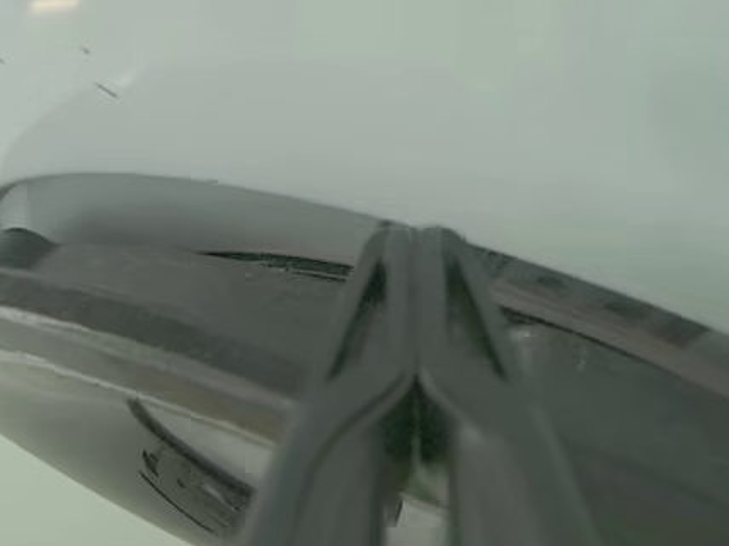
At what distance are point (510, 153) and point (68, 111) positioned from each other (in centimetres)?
10.6

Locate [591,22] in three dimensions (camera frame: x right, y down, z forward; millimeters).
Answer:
(29, -33, 107)

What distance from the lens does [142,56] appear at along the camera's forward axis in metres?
0.158

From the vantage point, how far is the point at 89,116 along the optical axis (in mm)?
186

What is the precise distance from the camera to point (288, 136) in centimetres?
15.9

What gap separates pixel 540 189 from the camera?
5.46 inches

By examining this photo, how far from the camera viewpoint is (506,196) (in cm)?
14.4

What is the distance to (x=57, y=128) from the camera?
0.648 ft

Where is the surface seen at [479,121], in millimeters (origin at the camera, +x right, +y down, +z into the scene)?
(18, -24, 132)

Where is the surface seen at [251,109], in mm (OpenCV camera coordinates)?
(-22, -31, 158)

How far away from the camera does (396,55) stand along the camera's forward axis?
0.128 metres

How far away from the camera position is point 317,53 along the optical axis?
0.443 feet

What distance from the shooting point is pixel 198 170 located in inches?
7.19
